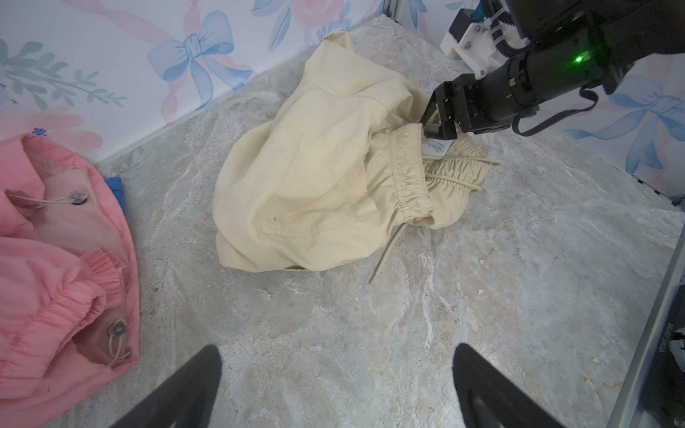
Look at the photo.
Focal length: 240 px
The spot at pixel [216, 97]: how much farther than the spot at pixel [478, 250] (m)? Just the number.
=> 0.111
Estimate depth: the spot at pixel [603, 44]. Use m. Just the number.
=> 0.192
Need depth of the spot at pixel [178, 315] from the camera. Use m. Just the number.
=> 0.299
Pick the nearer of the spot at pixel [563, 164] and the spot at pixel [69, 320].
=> spot at pixel [69, 320]
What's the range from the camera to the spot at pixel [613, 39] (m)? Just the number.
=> 0.186
